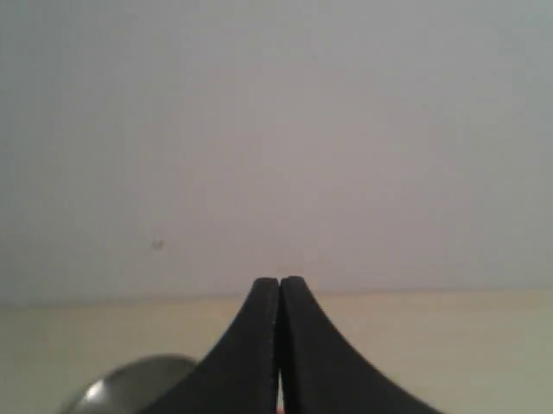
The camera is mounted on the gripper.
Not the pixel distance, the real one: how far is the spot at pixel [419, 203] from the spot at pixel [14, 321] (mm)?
710 mm

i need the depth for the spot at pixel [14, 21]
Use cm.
53.6 cm

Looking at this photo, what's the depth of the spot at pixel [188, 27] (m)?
0.510 m

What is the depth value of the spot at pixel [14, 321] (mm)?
756 mm

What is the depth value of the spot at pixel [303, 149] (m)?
0.559 m

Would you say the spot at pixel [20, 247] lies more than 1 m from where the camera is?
no

